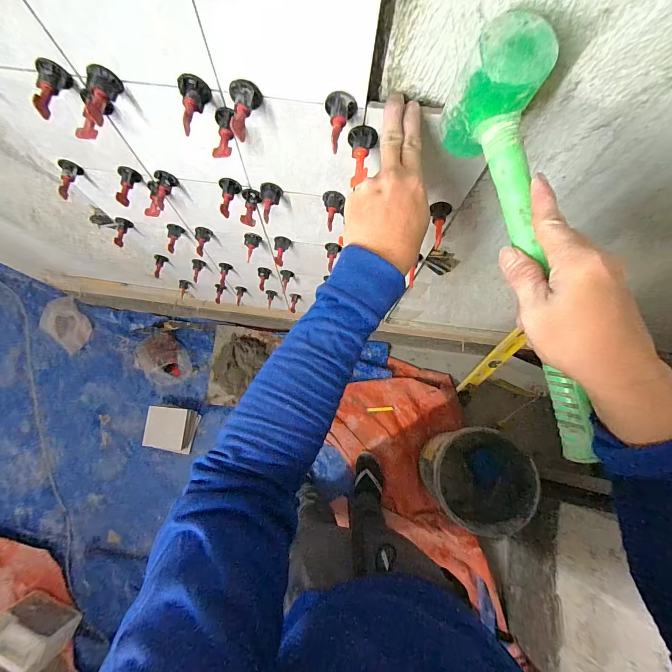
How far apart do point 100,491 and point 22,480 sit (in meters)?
0.33

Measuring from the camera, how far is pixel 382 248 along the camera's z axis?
1.022 feet

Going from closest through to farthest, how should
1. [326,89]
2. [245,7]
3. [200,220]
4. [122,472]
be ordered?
[245,7] < [326,89] < [200,220] < [122,472]

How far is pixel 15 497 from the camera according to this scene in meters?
1.26

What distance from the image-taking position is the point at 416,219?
32.0 cm

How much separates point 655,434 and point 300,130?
0.42 meters

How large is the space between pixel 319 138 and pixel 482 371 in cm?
108.8

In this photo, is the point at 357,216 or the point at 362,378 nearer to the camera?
the point at 357,216

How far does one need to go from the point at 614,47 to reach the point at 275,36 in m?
0.28

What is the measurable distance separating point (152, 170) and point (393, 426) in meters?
1.21

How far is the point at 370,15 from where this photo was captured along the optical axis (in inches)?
10.68

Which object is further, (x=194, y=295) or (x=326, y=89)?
(x=194, y=295)

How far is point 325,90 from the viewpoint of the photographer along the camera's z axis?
339 millimetres

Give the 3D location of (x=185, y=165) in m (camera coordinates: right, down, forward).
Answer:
(-0.210, -0.235, 0.466)

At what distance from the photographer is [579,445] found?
0.920 ft

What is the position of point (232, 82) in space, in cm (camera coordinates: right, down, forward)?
(-10.4, -25.1, 33.7)

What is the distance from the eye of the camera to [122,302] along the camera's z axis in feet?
4.51

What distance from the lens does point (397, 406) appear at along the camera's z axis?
1406 mm

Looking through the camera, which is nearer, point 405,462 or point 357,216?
point 357,216

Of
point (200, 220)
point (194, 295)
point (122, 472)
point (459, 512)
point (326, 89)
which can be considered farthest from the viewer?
point (122, 472)

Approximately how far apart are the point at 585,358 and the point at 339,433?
123.9 centimetres

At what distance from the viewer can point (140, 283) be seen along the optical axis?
1.04 metres

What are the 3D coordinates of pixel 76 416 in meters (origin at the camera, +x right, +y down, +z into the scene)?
(-1.097, 0.342, 1.370)
